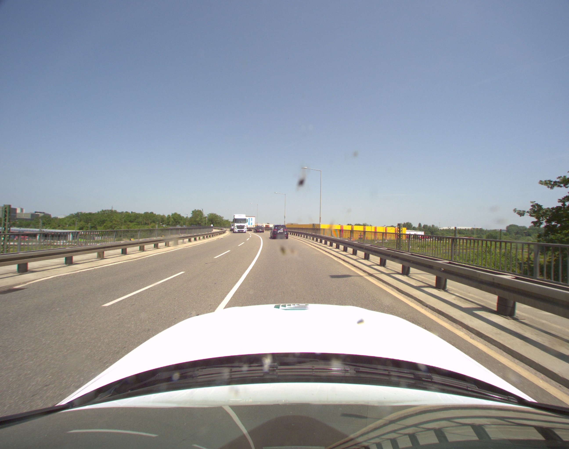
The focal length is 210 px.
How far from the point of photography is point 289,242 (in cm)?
1817

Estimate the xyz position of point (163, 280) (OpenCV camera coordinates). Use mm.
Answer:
(-3449, 1568, 5877)

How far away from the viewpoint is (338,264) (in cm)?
801

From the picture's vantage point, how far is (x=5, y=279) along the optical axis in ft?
18.8

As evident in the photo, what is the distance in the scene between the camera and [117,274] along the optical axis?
6.76m

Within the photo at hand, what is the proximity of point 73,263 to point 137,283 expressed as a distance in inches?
178

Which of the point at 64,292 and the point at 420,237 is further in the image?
the point at 420,237

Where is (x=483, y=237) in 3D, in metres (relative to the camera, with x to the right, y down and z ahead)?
(5.91, 0.44, 6.47)

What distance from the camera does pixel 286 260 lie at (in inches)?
355

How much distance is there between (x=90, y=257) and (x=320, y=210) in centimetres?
2254

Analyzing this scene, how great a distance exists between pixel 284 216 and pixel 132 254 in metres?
38.1

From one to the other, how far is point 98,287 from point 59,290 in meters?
0.74

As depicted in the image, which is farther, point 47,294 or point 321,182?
point 321,182

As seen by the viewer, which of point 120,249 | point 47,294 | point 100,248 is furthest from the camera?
point 120,249

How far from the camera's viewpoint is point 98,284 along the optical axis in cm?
552

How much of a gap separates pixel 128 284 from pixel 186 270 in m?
1.81

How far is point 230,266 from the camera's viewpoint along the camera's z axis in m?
7.84

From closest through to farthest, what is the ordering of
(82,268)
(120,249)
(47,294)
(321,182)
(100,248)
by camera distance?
1. (47,294)
2. (82,268)
3. (100,248)
4. (120,249)
5. (321,182)

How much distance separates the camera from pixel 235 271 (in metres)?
6.94

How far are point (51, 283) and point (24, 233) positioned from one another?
5.37m

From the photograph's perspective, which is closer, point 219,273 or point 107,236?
point 219,273

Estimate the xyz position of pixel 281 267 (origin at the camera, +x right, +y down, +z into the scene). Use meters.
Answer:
(-0.26, 1.53, 7.52)

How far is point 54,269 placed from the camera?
700cm
